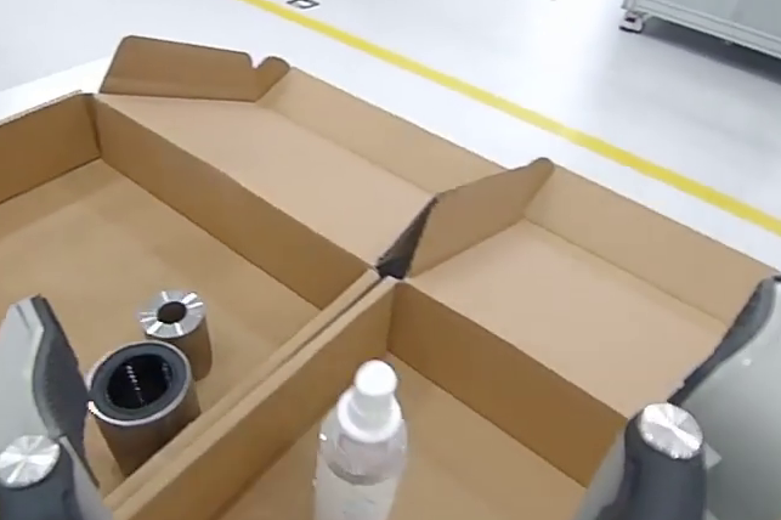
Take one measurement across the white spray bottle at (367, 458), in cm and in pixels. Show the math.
True size ≈ 4.0 cm
Endpoints: (316, 452), (406, 463)
Size in the image = √((406 - 316)² + (463 - 452)²) = 91 px
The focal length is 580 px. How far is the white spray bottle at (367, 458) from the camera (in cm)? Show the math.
Depth = focal length · true size / size in the image = 580 · 4.0 / 91 = 25.5 cm
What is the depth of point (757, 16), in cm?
216.1
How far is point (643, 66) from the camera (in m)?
2.318
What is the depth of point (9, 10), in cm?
217.0
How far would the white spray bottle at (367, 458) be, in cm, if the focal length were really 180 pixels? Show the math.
Depth = focal length · true size / size in the image = 180 · 4.0 / 91 = 7.9 cm
